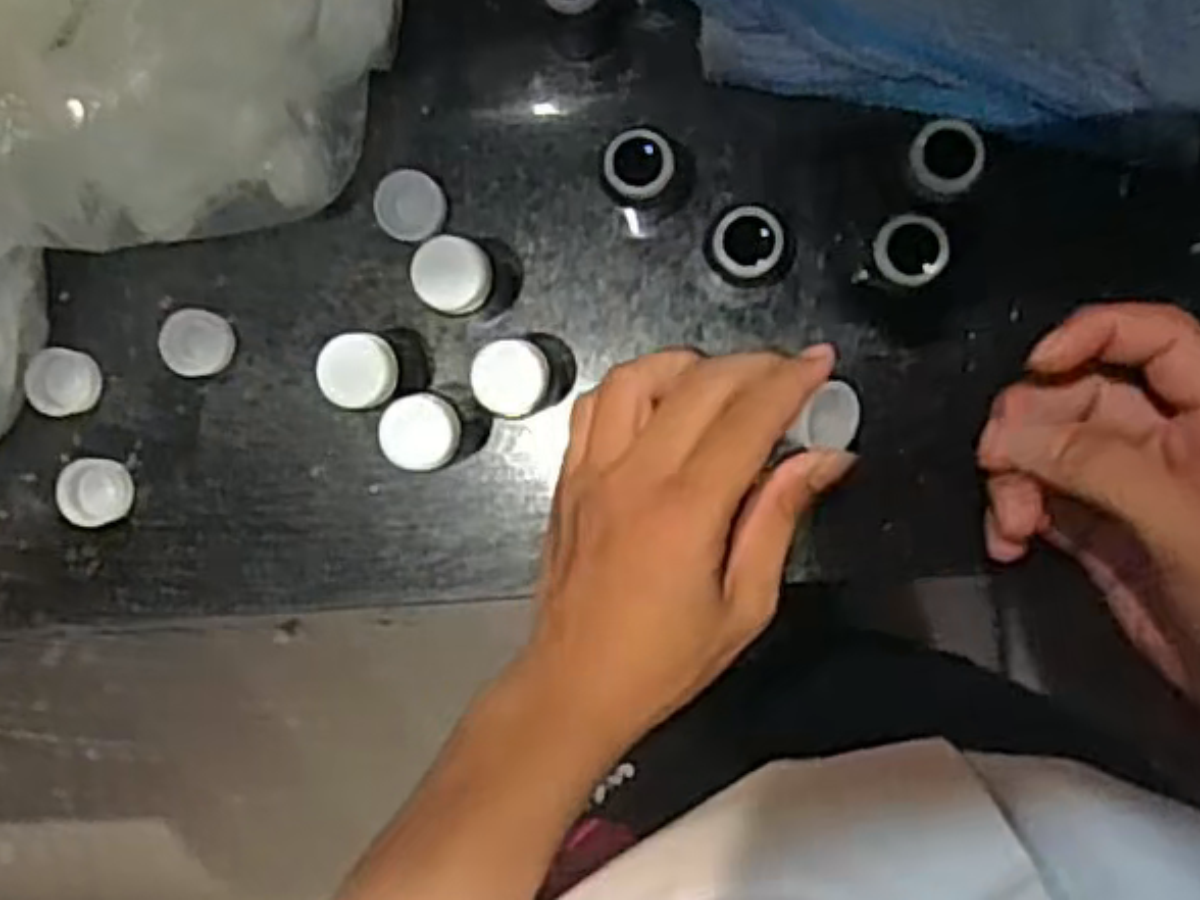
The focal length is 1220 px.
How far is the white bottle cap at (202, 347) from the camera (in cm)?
47.1
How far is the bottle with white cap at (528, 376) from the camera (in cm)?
42.6
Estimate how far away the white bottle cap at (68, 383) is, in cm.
47.5
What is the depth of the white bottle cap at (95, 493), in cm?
47.6
